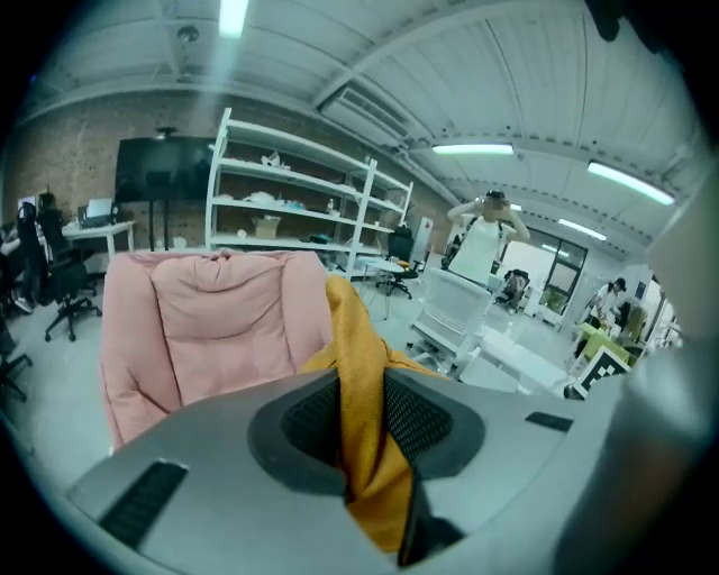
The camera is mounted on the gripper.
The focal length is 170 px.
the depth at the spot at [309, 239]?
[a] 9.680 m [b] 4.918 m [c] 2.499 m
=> [c] 2.499 m
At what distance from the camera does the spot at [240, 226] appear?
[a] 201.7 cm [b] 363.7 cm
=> [a] 201.7 cm
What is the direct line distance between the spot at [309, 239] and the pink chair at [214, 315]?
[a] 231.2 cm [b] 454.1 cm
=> [a] 231.2 cm
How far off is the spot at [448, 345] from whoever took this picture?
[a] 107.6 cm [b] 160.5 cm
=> [a] 107.6 cm
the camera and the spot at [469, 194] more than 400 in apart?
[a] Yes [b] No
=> [b] No
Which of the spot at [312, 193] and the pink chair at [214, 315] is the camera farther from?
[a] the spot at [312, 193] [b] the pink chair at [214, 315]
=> [a] the spot at [312, 193]
